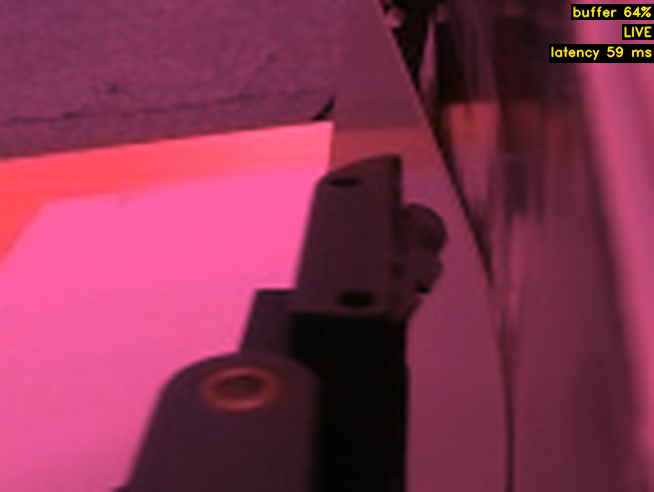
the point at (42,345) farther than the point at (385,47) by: 5.7 in
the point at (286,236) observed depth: 16.0 in
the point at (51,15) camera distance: 61.3 in
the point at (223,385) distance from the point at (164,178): 14.4 in
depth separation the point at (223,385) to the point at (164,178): 14.1 in
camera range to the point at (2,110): 55.3 in
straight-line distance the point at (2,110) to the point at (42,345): 44.3 in
